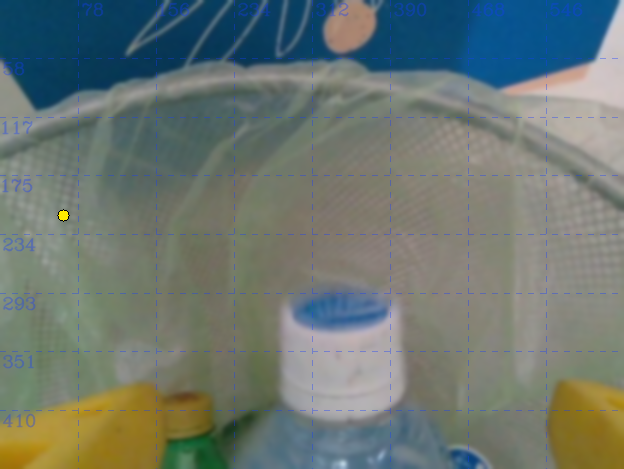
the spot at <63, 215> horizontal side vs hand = Left
